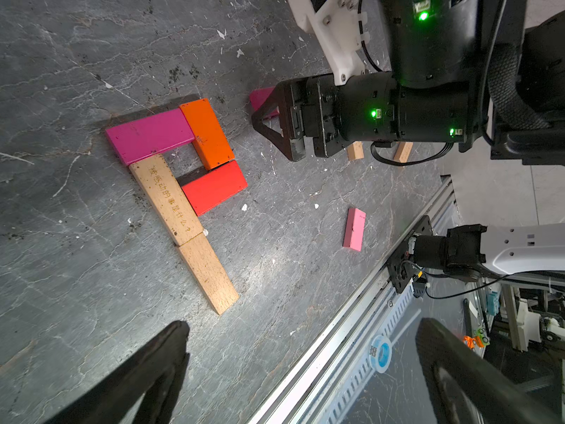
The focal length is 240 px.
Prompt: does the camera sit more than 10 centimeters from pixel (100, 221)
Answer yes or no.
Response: yes

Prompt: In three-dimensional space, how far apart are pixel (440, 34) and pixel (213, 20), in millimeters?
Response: 237 millimeters

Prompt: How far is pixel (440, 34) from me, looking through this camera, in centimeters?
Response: 11.8 centimeters

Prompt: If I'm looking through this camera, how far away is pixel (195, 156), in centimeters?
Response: 24.4 centimeters

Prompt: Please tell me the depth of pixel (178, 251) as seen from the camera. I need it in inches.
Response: 8.8 inches

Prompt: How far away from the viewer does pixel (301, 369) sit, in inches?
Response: 12.4 inches

